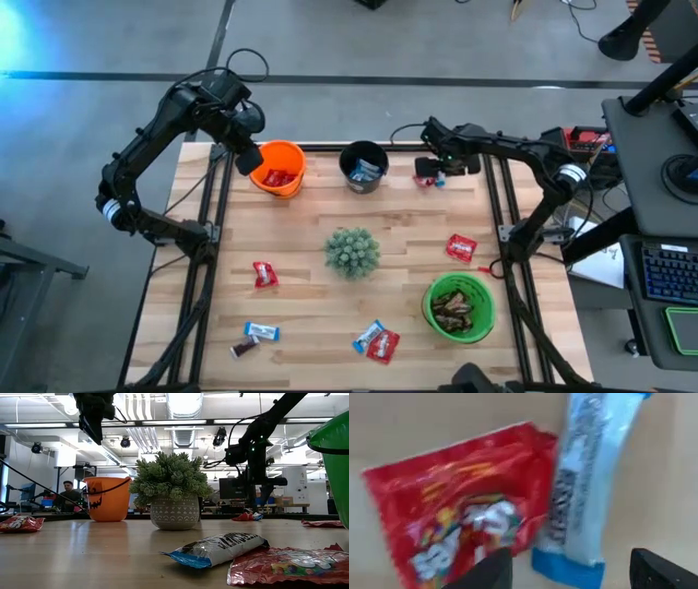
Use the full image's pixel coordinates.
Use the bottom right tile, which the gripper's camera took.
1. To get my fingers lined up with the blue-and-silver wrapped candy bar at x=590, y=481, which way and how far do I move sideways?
The TCP must translate sideways to align with the blue-and-silver wrapped candy bar at x=590, y=481, by 5 millimeters right.
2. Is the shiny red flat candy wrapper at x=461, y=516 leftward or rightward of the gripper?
The side of the gripper that the shiny red flat candy wrapper at x=461, y=516 is on is the left.
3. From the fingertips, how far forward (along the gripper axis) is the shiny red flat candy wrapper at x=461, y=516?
Measured along the approach axis, the fingertips are short of the shiny red flat candy wrapper at x=461, y=516 by 30 millimeters.
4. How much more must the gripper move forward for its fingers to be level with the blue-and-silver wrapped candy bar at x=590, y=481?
In the pointing direction, the distance still to close between the jaws and the blue-and-silver wrapped candy bar at x=590, y=481 is 30 millimeters.
